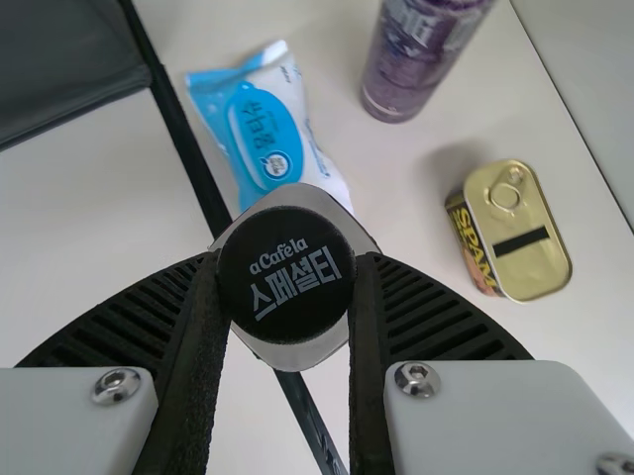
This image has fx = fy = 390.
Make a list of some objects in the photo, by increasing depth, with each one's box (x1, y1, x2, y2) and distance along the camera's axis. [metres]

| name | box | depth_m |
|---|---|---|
| purple bottle | [362, 0, 493, 123] | 0.218 |
| blue wet wipes pack | [186, 41, 353, 213] | 0.272 |
| spam can | [445, 160, 572, 302] | 0.280 |

